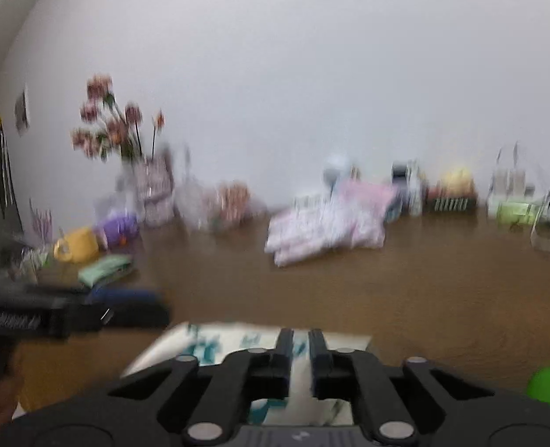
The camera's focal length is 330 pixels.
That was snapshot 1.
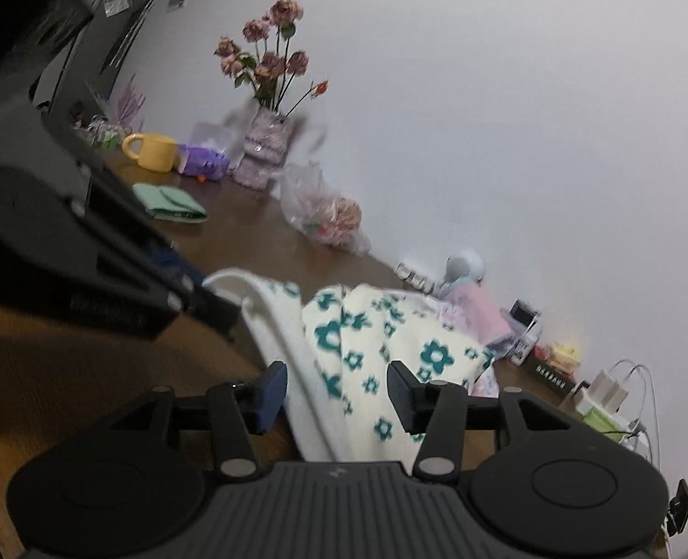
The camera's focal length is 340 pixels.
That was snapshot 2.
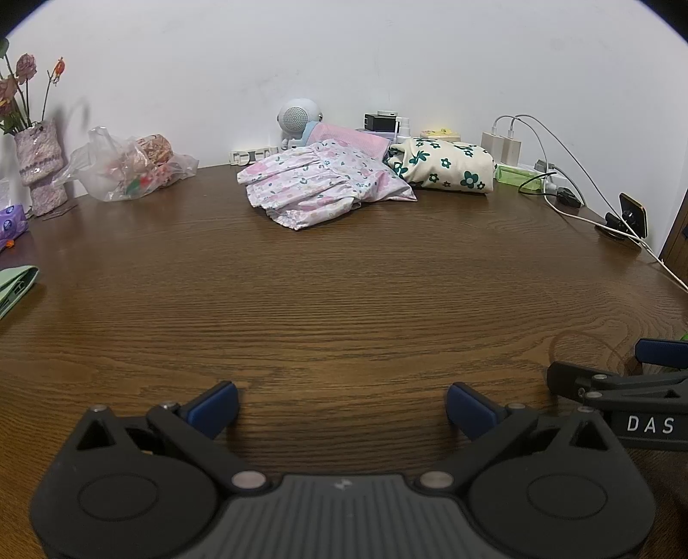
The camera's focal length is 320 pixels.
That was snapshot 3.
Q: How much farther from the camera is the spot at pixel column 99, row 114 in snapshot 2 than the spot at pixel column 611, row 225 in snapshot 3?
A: 1.328 meters
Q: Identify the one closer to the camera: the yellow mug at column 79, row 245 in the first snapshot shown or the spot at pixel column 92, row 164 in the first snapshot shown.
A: the yellow mug at column 79, row 245 in the first snapshot shown
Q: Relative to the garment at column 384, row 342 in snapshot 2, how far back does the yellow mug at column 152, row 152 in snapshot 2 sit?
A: 0.406 meters
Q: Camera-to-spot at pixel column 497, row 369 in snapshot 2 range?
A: 0.497 meters
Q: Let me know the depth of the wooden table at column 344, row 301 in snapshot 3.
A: 0.221 meters
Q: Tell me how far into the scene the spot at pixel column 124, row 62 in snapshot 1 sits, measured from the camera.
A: 1.160 meters
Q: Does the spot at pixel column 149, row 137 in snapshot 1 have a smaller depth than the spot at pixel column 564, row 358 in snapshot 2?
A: no
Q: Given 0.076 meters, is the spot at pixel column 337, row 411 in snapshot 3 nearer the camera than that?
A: no
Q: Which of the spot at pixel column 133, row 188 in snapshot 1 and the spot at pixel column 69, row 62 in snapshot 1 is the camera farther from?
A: the spot at pixel column 69, row 62 in snapshot 1
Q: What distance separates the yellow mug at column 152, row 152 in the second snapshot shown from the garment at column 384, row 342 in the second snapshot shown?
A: 0.713 meters
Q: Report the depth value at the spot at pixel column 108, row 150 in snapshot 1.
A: 1.062 meters
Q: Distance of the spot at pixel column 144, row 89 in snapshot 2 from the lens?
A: 1.613 meters
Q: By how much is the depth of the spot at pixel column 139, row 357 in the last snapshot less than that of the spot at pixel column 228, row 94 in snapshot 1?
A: 0.775 meters
